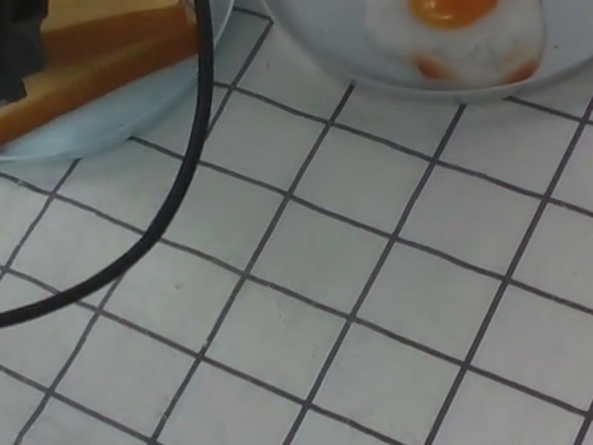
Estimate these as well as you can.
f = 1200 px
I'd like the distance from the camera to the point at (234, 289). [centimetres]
About 49.0 cm from the camera.
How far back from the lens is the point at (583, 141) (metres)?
It's 0.509 m away.
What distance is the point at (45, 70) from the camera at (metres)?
Estimated at 0.520 m.
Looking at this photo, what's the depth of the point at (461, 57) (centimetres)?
It's roughly 52.5 cm from the lens.
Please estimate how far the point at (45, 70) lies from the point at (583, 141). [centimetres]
Straight line: 22.8 cm.
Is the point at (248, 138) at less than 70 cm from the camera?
Yes.
